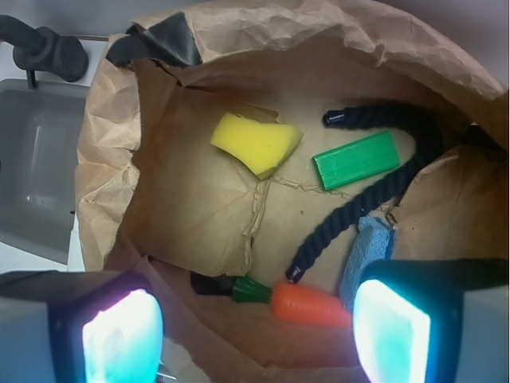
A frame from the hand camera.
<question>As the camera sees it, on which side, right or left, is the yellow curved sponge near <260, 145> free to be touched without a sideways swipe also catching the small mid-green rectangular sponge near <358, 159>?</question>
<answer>Left</answer>
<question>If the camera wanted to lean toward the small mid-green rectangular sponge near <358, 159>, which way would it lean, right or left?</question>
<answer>Right</answer>
